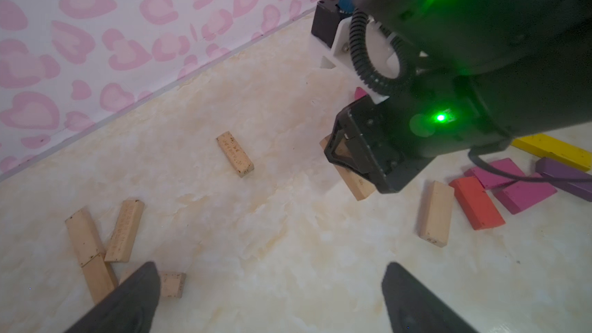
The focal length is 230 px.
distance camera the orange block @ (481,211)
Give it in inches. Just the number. 11.3
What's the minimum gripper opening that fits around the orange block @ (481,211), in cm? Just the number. 3.5
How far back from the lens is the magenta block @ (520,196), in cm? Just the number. 29.1
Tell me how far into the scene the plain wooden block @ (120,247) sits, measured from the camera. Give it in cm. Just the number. 30.0
